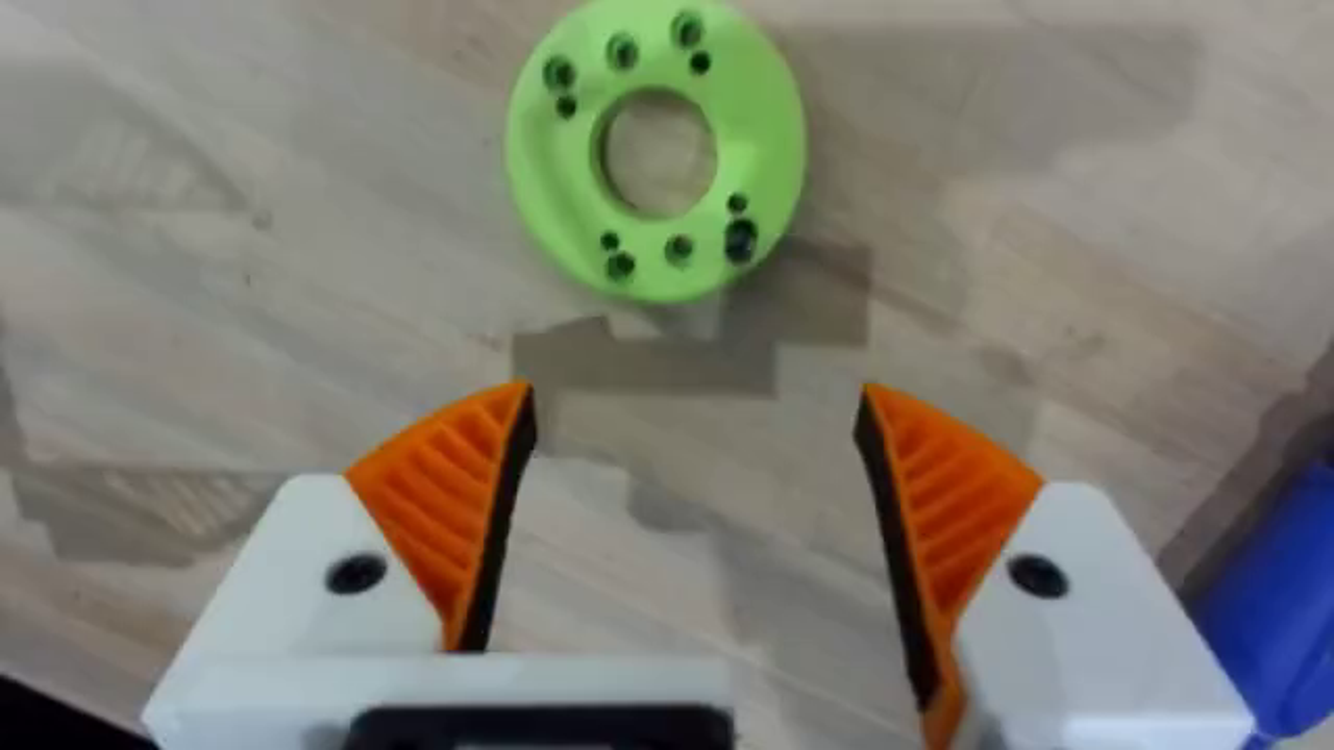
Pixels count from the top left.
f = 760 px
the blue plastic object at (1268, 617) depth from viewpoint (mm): 257
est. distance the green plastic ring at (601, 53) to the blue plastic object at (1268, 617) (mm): 284
